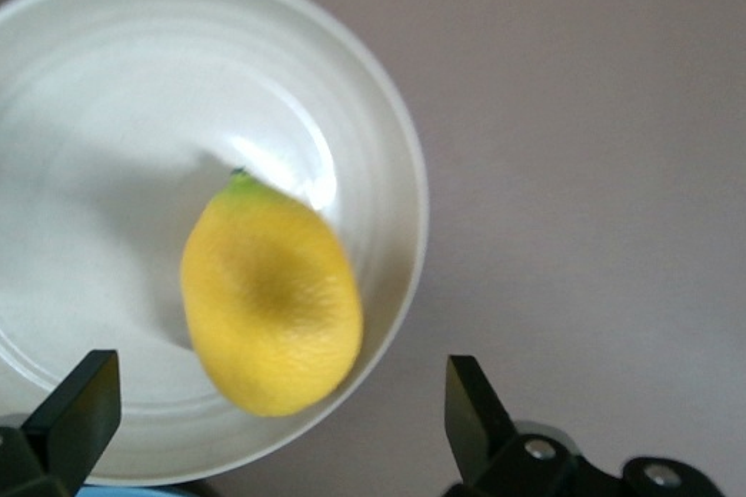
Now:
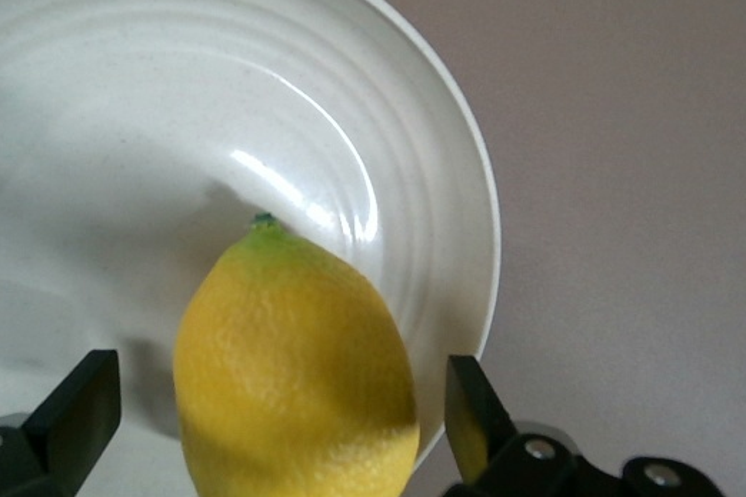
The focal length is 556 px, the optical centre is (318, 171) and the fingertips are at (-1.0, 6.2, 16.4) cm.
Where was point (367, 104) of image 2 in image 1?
[317, 87]
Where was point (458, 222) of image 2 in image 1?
[393, 173]
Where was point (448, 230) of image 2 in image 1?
[386, 179]
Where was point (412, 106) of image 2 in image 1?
[349, 86]
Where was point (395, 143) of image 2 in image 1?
[340, 115]
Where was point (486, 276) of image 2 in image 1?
[416, 212]
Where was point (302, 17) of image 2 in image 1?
[260, 25]
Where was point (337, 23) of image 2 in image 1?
[287, 28]
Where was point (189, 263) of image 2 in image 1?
[189, 210]
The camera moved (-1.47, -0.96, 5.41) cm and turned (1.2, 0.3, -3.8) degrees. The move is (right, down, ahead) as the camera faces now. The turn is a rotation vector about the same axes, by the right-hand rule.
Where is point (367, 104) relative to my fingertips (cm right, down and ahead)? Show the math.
Match in image 1: (317, 87)
Lens distortion: small
With the camera's turn undone = (317, 87) rotated by (-1.2, -0.3, 3.8) degrees = (319, 99)
Shift in x = 319 − 367 = -48 px
Pixels from centre = 319 − 318 = 1 px
Depth = (focal length × move right − pixels from centre × move ahead) ÷ shift = (556 × (-1.47) − 1 × 5.41) ÷ (-48) = (-817.32 − 5.41) ÷ (-48) = -822.73 ÷ (-48) = 17.1 cm
Right of the camera = (x − centre x) × depth ÷ focal length = (367 − 318) × 17.1 ÷ 556 = 1.5 cm
Down from the camera = (y − centre y) × depth ÷ focal length = (104 − 171) × 17.1 ÷ 556 = -2.1 cm
Offset = (right, down, depth) − fingertips = (1.5, -2.1, 17.1) − (-1.0, 6.2, 16.4) = (2.5, -8.3, 0.7) cm
Between the fingers? no
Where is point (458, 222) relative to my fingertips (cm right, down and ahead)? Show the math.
Match in image 1: (393, 173)
Lens distortion: small
With the camera's turn undone = (393, 173) rotated by (-1.2, -0.3, 3.8) degrees = (389, 190)
Shift in x = 389 − 458 = -69 px
Pixels from centre = 389 − 318 = 71 px
Depth = (focal length × move right − pixels from centre × move ahead) ÷ shift = (556 × (-1.47) − 71 × 5.41) ÷ (-69) = (-817.32 − 384.11) ÷ (-69) = -1201.43 ÷ (-69) = 17.4 cm
Right of the camera = (x − centre x) × depth ÷ focal length = (458 − 318) × 17.4 ÷ 556 = 4.4 cm
Down from the camera = (y − centre y) × depth ÷ focal length = (222 − 171) × 17.4 ÷ 556 = 1.6 cm
Offset = (right, down, depth) − fingertips = (4.4, 1.6, 17.4) − (-1.0, 6.2, 16.4) = (5.4, -4.6, 1.0) cm
Between the fingers? no
